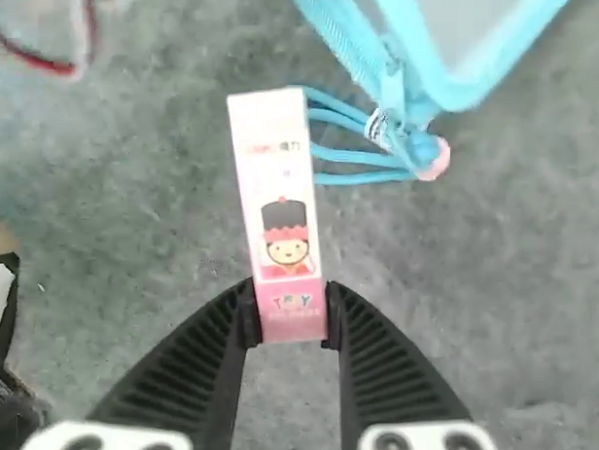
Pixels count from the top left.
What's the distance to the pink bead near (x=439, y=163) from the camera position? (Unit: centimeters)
Somewhere near 21.8 cm.
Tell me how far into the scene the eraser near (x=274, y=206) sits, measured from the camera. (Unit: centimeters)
About 11.1 cm.
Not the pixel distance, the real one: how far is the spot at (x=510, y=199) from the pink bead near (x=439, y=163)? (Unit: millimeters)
Estimated: 53 mm.
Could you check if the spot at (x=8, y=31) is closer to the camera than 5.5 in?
no
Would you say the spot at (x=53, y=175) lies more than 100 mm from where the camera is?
yes
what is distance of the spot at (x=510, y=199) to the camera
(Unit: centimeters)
Depth: 23.9 cm.
